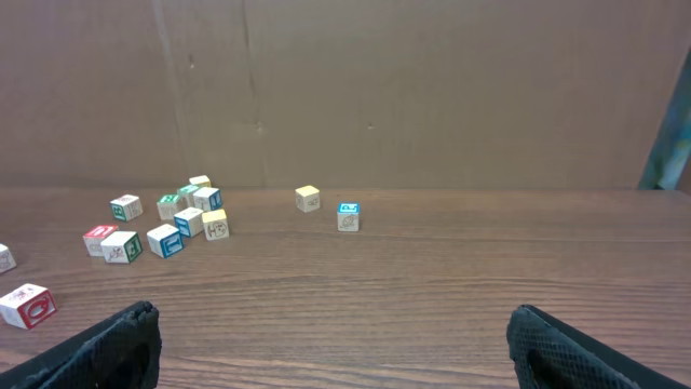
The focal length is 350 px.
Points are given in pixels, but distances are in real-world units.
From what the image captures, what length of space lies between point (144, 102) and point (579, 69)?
712 mm

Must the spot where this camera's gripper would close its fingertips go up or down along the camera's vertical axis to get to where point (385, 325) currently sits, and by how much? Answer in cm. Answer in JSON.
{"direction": "down", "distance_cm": 9.2}

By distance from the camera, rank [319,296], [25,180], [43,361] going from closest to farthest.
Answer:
[43,361] < [319,296] < [25,180]

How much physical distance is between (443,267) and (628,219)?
1.035 feet

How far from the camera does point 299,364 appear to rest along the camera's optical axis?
0.298 m

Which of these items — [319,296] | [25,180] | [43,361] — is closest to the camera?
[43,361]

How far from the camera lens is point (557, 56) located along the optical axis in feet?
1.713

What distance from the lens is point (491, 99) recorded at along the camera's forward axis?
0.557m

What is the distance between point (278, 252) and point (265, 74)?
0.296 m

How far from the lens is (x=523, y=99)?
55.3 centimetres

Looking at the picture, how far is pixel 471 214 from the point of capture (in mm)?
531

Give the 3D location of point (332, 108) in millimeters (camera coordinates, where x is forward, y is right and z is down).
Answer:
(584, -17, -140)

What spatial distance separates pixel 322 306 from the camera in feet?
1.187

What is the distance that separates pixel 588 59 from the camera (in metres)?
0.520

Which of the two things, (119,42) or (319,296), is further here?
(119,42)

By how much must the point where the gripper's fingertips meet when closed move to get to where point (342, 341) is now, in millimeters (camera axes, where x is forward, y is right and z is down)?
(223, 1, 101)

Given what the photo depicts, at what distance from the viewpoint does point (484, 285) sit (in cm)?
38.2

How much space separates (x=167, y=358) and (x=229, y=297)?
0.276ft

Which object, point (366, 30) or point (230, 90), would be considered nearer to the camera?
point (366, 30)

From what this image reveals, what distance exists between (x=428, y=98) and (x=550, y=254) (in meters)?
0.289

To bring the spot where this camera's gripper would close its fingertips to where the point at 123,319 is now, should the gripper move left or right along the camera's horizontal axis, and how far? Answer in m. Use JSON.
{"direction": "left", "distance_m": 0.050}

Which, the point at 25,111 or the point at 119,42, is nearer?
the point at 119,42

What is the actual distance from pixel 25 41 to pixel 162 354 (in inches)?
23.99

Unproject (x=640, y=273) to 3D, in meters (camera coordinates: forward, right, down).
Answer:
(0.393, 0.338, 0.092)

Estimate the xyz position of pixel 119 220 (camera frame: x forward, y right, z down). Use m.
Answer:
(0.541, -0.347, 0.043)

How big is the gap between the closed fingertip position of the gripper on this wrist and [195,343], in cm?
28.4

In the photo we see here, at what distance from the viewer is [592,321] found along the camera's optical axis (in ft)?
1.087
